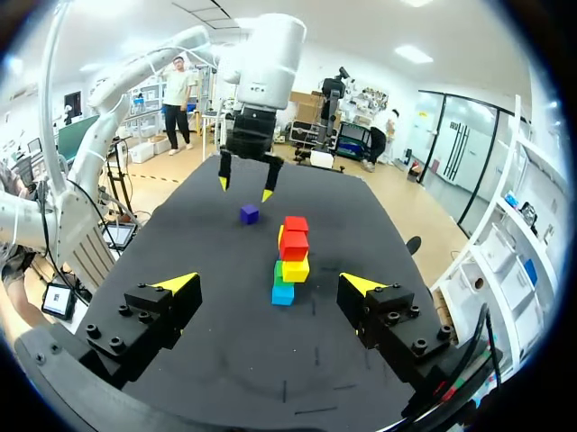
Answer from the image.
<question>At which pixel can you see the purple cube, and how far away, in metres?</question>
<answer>250,215, 0.4 metres</answer>
